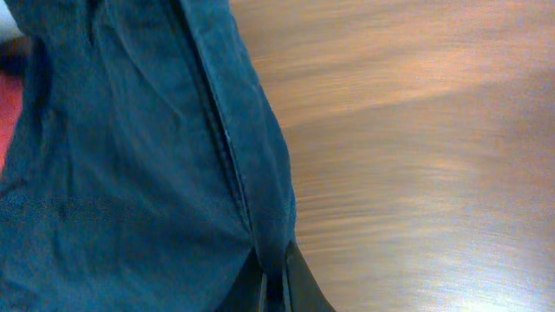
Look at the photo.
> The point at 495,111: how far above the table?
approximately 0.0 centimetres
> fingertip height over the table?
approximately 13.5 centimetres
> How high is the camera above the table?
approximately 23.0 centimetres
